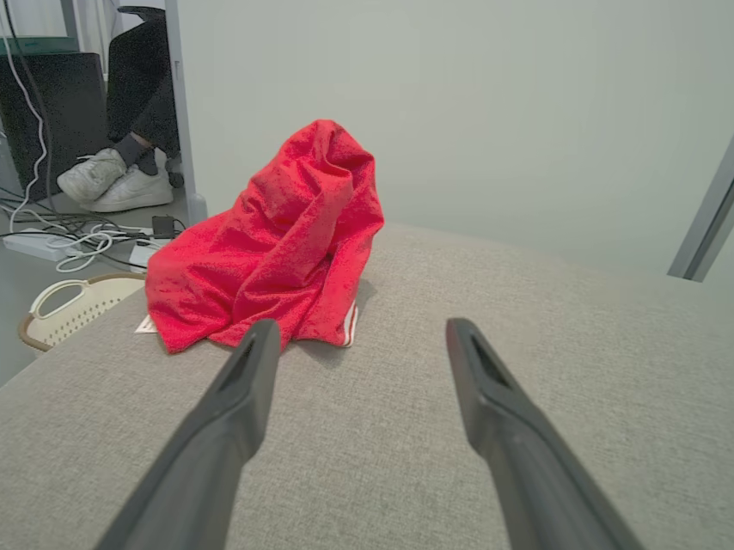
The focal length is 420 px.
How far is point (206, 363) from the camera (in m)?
0.281
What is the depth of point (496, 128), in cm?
60.7
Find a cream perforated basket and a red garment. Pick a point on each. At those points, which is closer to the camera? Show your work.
Cream perforated basket: at (45, 328), depth ≈ 62.4 cm
Red garment: at (266, 262), depth ≈ 28.1 cm
Depths: 28.1 < 62.4
Answer: red garment
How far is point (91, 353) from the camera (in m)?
0.279
